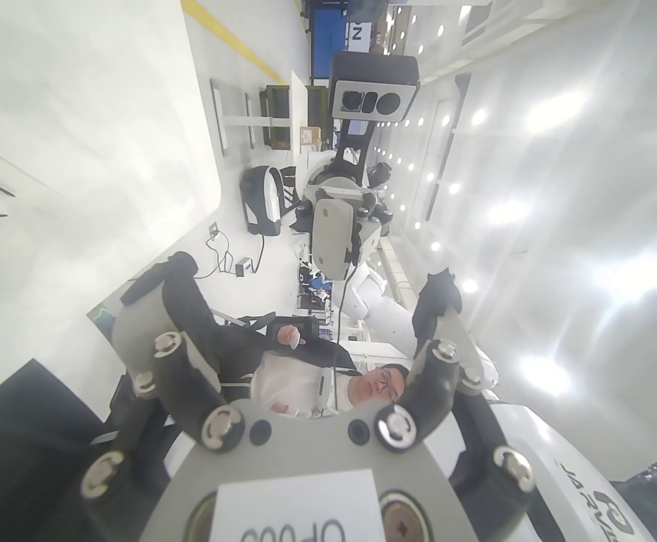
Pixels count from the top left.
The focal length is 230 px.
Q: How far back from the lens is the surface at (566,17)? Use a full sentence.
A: From the lens, the surface at (566,17) is about 3.0 meters away.
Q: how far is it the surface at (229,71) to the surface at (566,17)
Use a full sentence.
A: Between the surface at (229,71) and the surface at (566,17), the distance is 4.6 meters.
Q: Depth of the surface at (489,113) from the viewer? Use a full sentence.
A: Relative to the camera, the surface at (489,113) sits at a depth of 4.1 meters.
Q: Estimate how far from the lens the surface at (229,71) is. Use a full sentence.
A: Relative to the camera, the surface at (229,71) sits at a depth of 1.9 meters.
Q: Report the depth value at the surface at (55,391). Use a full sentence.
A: The distance from the camera to the surface at (55,391) is 0.5 meters.
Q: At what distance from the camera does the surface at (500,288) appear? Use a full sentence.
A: The z-distance from the camera to the surface at (500,288) is 3.7 meters.
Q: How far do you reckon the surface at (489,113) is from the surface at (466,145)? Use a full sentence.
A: The surface at (489,113) and the surface at (466,145) sit about 0.6 meters from each other.
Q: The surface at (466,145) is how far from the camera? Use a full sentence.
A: In camera coordinates, the surface at (466,145) has a depth of 4.6 meters.
